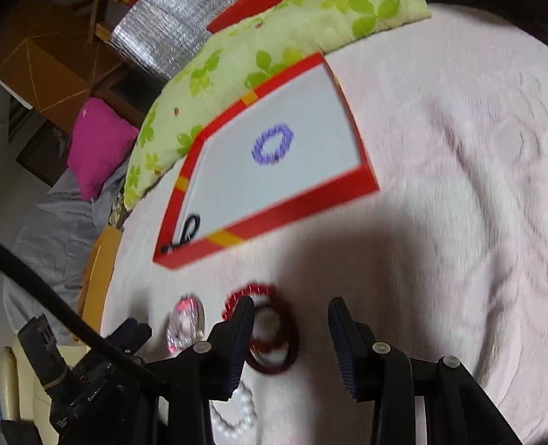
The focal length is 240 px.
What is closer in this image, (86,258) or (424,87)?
(424,87)

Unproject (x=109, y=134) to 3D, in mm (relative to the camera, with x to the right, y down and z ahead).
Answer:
(-649, -357, 733)

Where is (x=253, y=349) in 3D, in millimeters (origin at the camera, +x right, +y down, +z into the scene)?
(-17, 94, 160)

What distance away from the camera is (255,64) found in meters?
0.37

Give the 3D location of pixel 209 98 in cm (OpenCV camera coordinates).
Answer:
(-13.2, -25.1, 42.5)

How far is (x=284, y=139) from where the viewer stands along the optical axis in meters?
0.26

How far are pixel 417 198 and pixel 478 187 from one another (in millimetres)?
45

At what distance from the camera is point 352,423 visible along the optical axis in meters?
0.10

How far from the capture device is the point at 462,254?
103mm

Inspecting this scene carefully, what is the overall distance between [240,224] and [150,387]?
0.15 metres

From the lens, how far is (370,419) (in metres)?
0.09

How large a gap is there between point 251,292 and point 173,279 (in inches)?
6.09

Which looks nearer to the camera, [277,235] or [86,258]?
[277,235]

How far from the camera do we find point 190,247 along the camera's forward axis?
0.765 feet

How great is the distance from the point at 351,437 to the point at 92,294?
0.68 m

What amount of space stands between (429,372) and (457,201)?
108mm

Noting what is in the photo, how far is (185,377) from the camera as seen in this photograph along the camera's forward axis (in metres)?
0.06

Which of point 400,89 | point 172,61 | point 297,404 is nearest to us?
point 297,404

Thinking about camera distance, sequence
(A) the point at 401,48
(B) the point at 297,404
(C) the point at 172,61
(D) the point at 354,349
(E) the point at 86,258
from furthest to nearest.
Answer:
(C) the point at 172,61, (E) the point at 86,258, (A) the point at 401,48, (B) the point at 297,404, (D) the point at 354,349

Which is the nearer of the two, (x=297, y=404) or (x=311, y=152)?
(x=297, y=404)

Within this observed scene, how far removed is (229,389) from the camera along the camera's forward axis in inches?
2.60

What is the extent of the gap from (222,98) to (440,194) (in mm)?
422

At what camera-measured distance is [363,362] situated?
0.07m
